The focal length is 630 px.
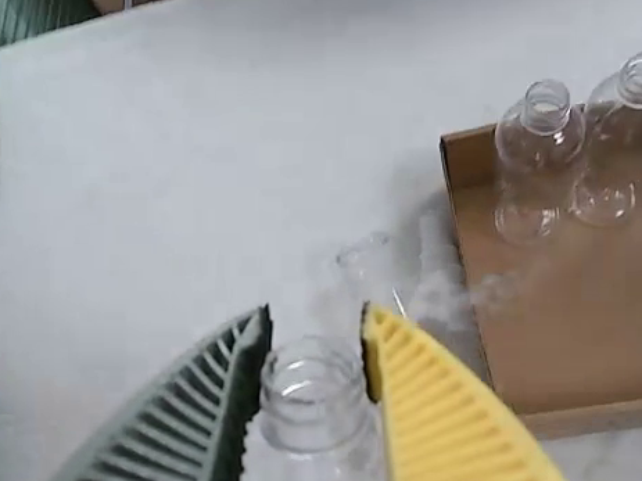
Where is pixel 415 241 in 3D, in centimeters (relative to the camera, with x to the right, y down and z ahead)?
(5.8, 0.1, 38.5)

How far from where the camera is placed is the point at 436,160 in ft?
1.366

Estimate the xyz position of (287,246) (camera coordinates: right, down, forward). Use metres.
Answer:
(-0.021, 0.004, 0.401)

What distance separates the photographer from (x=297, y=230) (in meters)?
0.406

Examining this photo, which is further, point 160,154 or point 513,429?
point 160,154

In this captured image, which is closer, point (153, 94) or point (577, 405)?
point (577, 405)

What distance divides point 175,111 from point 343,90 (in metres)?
0.129

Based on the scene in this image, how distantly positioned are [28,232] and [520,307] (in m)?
0.338

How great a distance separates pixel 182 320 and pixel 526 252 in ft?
0.689

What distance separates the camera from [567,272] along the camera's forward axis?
36.2 centimetres

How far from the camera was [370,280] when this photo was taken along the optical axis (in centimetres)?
37.4

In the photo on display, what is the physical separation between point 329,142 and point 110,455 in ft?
1.190

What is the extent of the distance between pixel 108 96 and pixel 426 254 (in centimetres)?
28.6

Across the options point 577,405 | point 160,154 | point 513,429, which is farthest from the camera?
point 160,154

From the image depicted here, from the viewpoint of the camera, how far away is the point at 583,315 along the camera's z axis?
35.1 centimetres

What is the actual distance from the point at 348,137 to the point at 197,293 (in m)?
0.148

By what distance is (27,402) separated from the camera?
387 millimetres

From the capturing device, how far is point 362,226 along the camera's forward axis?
0.400 m

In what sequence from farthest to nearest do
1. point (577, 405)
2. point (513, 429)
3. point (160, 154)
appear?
1. point (160, 154)
2. point (577, 405)
3. point (513, 429)

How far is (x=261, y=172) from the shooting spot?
0.436 metres

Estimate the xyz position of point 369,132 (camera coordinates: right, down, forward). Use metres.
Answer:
(0.034, -0.075, 0.434)

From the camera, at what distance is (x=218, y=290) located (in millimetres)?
395

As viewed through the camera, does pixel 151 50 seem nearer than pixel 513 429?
No
